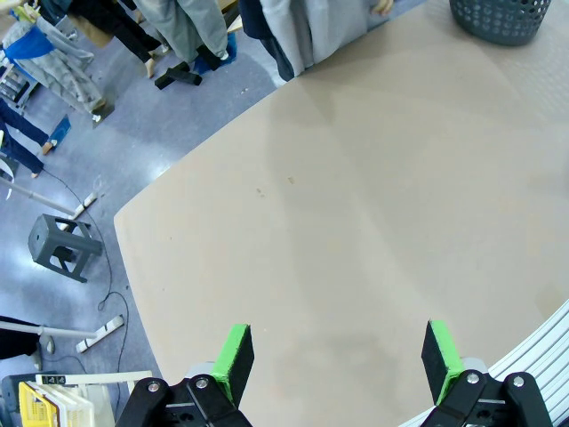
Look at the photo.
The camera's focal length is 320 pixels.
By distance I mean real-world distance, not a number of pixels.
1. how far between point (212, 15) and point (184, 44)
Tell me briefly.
Approximately 1.0 ft.
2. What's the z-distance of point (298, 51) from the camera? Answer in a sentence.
It's roughly 1.7 ft from the lens.
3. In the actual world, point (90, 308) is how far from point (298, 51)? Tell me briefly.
Somewhere around 6.7 ft.
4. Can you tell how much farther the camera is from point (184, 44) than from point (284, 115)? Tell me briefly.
Roughly 4.3 ft farther from the camera.
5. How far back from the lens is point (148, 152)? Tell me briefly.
Somewhere near 6.4 ft.
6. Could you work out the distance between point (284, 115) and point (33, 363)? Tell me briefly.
approx 9.4 ft
